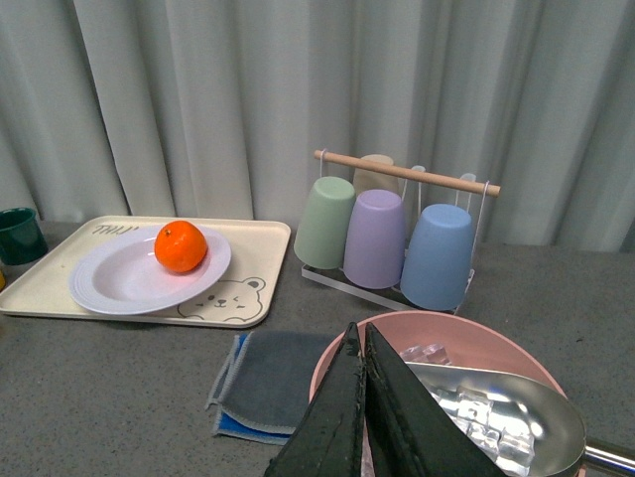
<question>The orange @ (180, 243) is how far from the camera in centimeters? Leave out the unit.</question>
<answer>56</answer>
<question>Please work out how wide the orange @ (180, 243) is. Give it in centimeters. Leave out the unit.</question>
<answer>7</answer>
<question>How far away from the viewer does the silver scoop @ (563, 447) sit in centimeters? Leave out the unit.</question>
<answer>27</answer>
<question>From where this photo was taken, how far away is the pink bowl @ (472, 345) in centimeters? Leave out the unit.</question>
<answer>37</answer>
